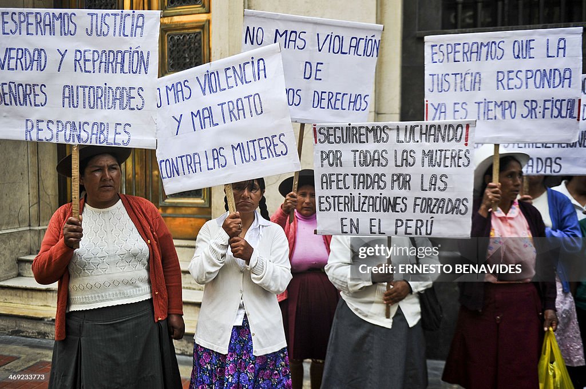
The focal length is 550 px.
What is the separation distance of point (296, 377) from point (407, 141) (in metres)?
2.09

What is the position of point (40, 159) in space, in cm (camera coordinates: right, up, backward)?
(-326, 46, -710)

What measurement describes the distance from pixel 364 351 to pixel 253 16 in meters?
2.42

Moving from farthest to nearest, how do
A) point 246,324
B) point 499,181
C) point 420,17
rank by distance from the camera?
point 420,17 > point 499,181 > point 246,324

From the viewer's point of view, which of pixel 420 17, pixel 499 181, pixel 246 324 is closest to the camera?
pixel 246 324

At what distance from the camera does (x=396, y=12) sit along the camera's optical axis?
5707mm

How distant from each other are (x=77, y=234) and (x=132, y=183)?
4023mm

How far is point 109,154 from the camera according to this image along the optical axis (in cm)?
337

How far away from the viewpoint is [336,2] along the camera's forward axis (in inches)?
225

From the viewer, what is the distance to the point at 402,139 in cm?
335

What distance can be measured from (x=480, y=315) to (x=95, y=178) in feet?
8.43

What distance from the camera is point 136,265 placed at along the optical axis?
3.28 metres

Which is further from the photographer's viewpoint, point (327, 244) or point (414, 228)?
point (327, 244)

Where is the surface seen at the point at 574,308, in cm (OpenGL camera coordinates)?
(211, -85, -411)

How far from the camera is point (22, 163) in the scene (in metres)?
6.94

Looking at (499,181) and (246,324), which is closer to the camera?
(246,324)

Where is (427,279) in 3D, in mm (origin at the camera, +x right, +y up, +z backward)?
(857, -545, -3504)

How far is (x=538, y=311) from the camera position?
3559 millimetres

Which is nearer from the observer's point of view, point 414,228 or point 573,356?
point 414,228

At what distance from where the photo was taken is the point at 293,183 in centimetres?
413

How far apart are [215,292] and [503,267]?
1.86 m

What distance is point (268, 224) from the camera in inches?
133

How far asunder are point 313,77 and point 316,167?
855mm
